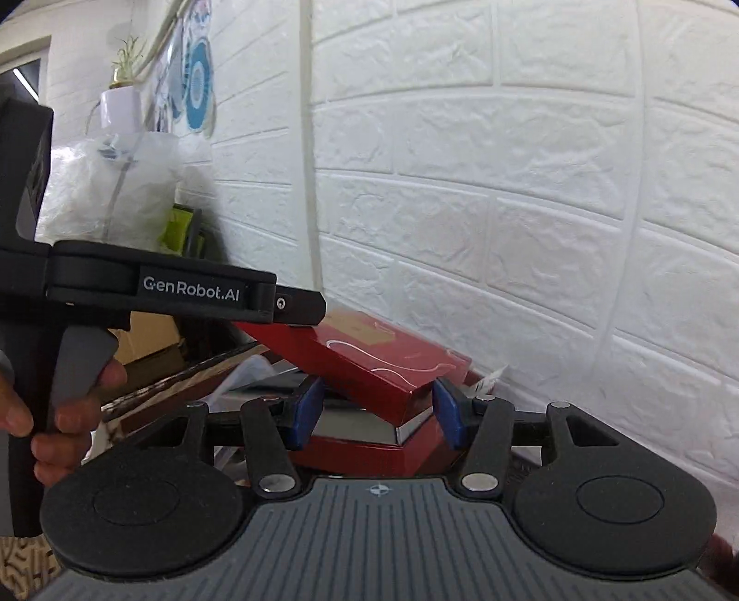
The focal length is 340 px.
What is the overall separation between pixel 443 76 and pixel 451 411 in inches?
9.38

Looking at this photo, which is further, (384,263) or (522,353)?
(384,263)

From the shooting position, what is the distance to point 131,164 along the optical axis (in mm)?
502

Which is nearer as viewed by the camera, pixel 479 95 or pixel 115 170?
pixel 479 95

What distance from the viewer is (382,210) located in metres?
0.318

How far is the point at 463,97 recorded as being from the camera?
0.715ft

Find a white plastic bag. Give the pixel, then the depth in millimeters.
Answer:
(111,185), 476 millimeters

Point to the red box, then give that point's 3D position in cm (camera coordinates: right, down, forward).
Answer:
(370, 365), at (-0.3, 2.6, 13.2)

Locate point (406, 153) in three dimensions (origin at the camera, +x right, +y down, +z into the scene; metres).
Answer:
(0.024, -0.123, 0.274)

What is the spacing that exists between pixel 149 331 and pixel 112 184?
0.287 m

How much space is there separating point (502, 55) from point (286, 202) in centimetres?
33.0

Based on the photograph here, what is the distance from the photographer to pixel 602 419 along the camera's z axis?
0.703ft

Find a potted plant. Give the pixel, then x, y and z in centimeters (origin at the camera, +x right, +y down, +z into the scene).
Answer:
(123, 88), at (-93.1, -76.8, 82.3)

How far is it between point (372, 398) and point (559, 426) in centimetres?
7.2

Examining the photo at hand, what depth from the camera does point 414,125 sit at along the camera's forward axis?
0.259m

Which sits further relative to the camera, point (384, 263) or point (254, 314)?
point (384, 263)

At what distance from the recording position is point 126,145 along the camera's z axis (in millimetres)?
484

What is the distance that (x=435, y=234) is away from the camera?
28.2 cm

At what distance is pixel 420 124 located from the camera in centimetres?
25.4

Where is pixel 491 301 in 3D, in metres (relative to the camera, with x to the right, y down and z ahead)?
(0.089, 0.001, 0.263)
